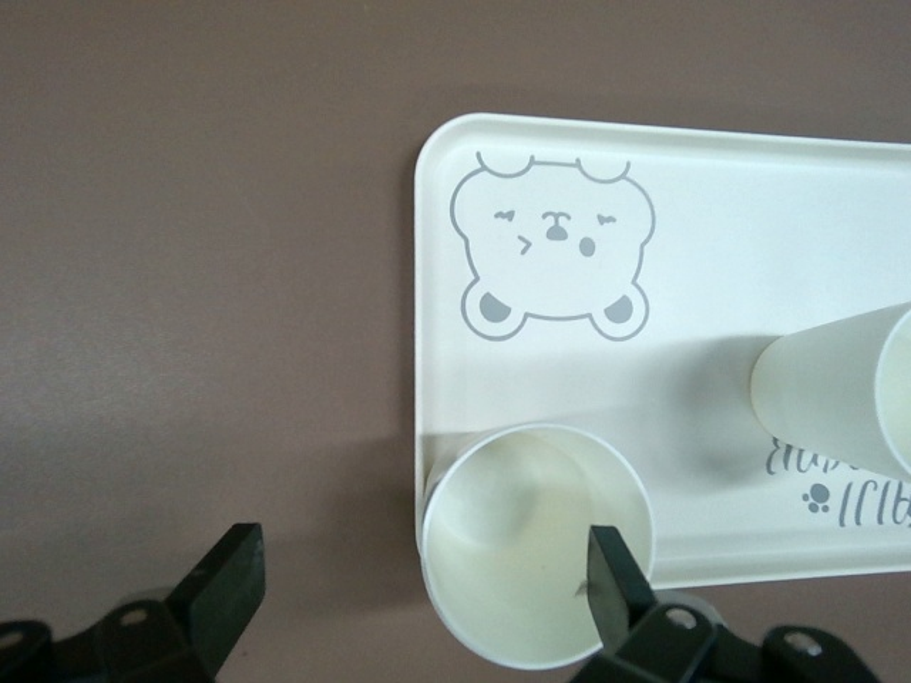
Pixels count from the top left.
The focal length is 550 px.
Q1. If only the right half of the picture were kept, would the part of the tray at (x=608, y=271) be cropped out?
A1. no

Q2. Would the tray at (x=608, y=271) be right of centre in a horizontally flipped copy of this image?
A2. no

